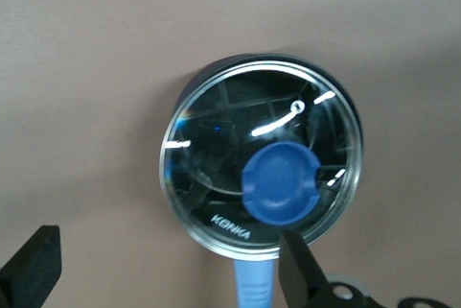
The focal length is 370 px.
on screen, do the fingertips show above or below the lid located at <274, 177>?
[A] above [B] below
B
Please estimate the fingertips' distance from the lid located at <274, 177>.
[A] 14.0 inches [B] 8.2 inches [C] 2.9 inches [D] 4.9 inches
D
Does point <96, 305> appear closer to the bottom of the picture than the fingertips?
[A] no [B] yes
B
